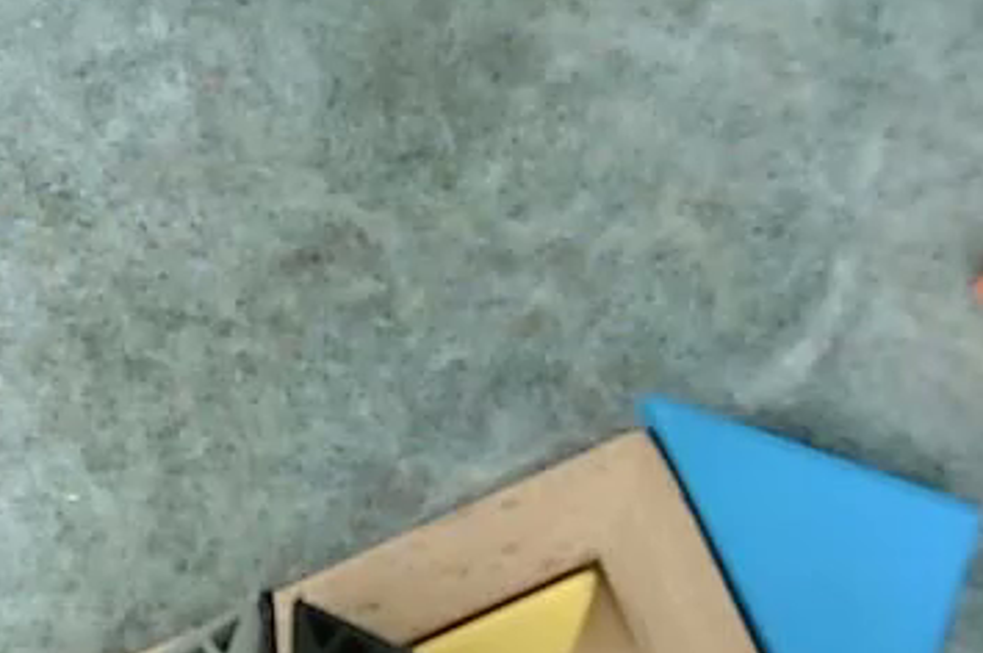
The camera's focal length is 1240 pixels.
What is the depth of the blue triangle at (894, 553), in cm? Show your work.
Physical size ≈ 2.2 cm
Edge pixels: (750, 624), (976, 513)
Size in the image = √((976 − 750)² + (624 − 513)²) = 252 px
Distance from the camera = focal length × physical size / size in the image = 1240 × 2.2 / 252 = 10.8 cm
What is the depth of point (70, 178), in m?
0.126
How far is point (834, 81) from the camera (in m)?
0.116
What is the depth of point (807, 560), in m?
0.114
